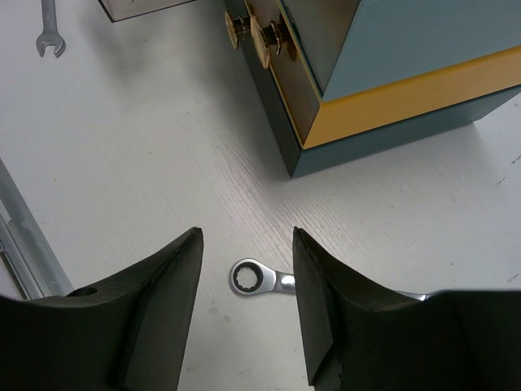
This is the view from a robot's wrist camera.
When packing items in order from the camera's right side to its left side, would the gripper be packed after the chest?
Answer:
yes
Which direction, left or right, do you sweep the chest to get it farther from the gripper, as the camera sees it?
Answer:
right
